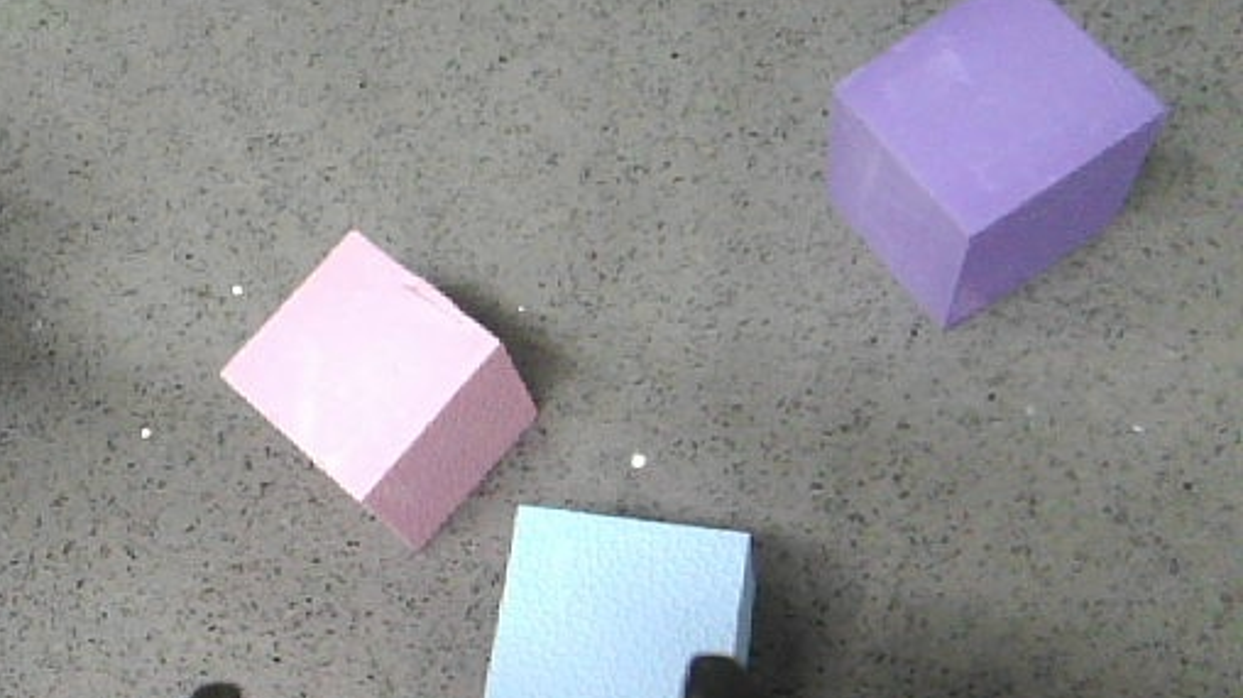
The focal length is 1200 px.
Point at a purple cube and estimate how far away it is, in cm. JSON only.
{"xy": [989, 143], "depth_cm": 31.9}
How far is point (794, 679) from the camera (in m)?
0.341
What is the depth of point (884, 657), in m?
0.338
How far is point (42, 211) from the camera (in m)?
0.469
